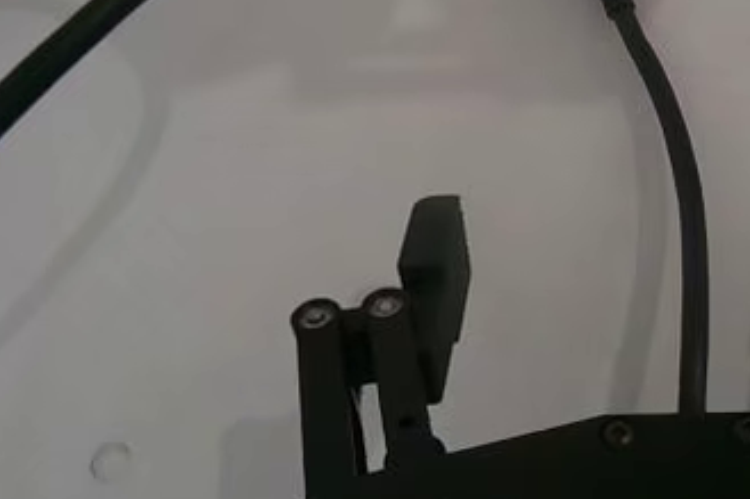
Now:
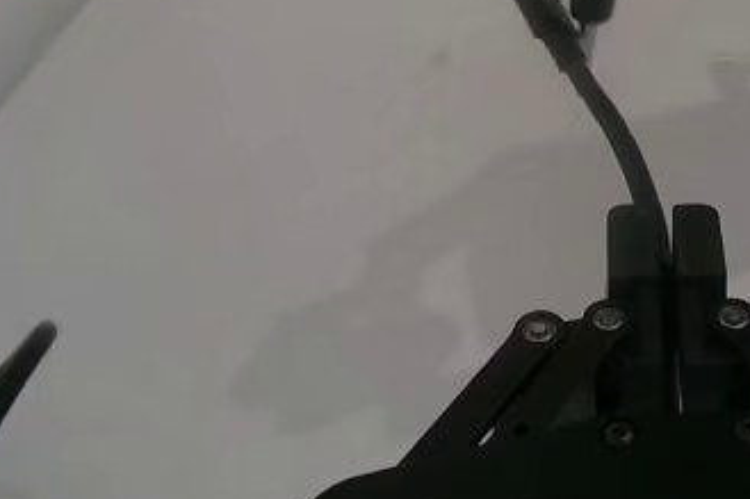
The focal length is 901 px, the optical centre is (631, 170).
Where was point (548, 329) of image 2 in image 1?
on the gripper
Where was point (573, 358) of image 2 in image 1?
on the gripper
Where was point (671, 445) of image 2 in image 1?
on the gripper
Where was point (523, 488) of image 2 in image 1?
on the gripper
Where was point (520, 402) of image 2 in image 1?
on the gripper
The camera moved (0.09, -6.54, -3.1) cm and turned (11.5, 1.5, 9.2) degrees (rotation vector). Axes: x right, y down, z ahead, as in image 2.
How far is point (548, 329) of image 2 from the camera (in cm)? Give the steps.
Match in image 1: it moves with the camera, so can't triangulate
Depth by eye ≈ 14.9 cm
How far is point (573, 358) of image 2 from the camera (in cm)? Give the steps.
Match in image 1: it moves with the camera, so can't triangulate
Depth by eye ≈ 14.5 cm
